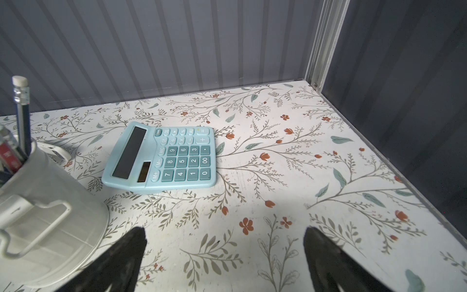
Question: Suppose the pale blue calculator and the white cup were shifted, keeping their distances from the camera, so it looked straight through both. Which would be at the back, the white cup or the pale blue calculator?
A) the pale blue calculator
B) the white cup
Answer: A

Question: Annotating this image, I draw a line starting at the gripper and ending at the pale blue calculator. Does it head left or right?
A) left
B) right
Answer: A

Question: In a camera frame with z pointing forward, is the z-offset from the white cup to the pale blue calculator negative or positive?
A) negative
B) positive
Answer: B

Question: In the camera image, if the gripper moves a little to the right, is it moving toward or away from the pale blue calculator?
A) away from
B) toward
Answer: A

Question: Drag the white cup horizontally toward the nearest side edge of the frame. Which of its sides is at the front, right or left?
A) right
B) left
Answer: B

